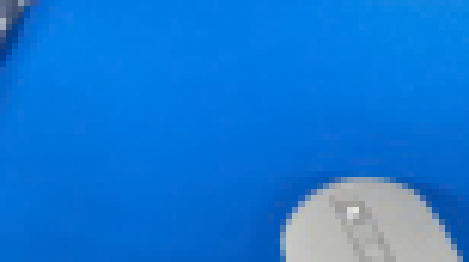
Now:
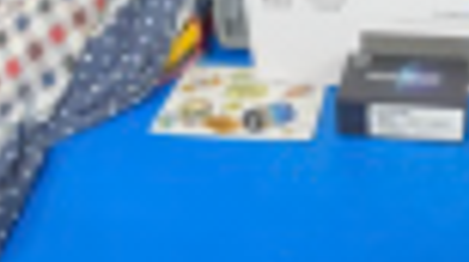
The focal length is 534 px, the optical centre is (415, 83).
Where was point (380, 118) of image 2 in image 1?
out of view
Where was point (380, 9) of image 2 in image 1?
out of view
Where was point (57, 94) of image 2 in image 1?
out of view
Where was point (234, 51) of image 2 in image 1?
out of view
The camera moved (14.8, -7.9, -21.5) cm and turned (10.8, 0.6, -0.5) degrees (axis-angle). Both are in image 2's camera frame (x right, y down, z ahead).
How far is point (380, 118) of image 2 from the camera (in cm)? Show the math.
Same point in image 1: out of view, so can't triangulate
Depth by eye ≈ 57.6 cm
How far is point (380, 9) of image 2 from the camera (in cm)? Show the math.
Same point in image 1: out of view, so can't triangulate
Depth by eye ≈ 60.7 cm
